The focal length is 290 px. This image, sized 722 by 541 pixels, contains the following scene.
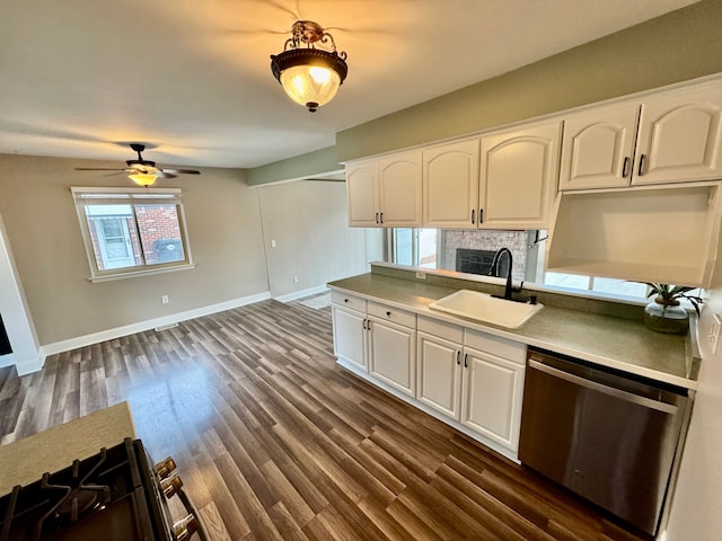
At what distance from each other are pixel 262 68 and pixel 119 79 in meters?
0.87

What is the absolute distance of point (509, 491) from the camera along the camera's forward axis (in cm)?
178

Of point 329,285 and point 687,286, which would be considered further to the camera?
point 329,285

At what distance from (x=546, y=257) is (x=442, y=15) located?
4.72ft

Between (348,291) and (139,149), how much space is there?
2.76m

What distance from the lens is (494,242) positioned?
4.99 m

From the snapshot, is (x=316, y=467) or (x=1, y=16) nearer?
(x=1, y=16)

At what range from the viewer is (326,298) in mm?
5738

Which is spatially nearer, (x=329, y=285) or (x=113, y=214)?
(x=329, y=285)

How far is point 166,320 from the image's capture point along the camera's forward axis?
4688mm

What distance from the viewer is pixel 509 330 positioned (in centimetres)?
178

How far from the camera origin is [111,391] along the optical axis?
117 inches

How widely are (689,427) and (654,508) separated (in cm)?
52

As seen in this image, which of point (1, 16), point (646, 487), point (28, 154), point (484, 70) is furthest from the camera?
point (28, 154)

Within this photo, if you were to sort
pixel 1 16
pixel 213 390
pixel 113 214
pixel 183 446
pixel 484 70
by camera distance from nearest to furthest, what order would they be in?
pixel 1 16, pixel 484 70, pixel 183 446, pixel 213 390, pixel 113 214

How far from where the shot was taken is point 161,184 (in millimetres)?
4387

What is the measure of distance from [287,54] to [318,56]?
127mm

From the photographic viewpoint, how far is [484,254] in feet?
17.0

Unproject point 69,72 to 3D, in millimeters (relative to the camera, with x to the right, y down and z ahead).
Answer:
(-1632, -1108, 1647)

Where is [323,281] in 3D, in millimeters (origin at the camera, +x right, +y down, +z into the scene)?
(-810, 230, 6309)

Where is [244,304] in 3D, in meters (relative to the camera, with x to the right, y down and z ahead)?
(-2.18, 0.64, 5.50)

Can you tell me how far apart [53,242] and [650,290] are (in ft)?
19.5

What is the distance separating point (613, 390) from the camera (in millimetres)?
1443
